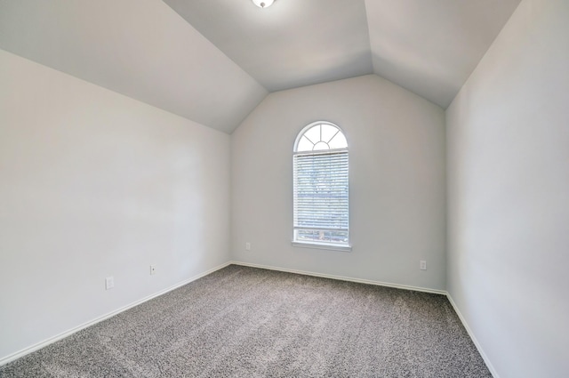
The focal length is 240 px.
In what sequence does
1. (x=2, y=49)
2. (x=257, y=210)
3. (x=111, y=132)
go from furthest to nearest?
(x=257, y=210) > (x=111, y=132) > (x=2, y=49)

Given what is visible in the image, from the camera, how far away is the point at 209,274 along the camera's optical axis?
385cm

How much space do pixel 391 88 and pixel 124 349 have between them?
13.3 ft

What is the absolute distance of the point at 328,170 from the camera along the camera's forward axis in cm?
376

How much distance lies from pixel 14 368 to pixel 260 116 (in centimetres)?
384

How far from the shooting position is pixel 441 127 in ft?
10.1

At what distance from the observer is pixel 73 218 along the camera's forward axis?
2.29 m

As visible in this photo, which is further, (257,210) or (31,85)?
(257,210)

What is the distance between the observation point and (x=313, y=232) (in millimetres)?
3854

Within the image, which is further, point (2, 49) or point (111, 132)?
point (111, 132)

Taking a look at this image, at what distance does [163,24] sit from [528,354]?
140 inches

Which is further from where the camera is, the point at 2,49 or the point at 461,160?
the point at 461,160

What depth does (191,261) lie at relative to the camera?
11.9ft

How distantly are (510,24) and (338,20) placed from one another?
1357 millimetres

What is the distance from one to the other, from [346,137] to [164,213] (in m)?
2.73

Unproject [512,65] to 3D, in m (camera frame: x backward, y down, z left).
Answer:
(-1.47, -0.74, -1.37)

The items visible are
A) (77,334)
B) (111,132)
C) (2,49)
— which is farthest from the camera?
(111,132)

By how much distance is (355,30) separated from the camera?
8.14 ft

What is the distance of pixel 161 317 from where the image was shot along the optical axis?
2533mm

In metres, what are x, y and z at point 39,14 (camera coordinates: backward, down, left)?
(-1.82, -1.29, 1.82)

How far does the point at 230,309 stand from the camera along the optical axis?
2.70 meters

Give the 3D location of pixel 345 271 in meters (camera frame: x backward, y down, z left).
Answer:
(-3.58, 1.21, -0.89)

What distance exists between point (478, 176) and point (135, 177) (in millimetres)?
3441
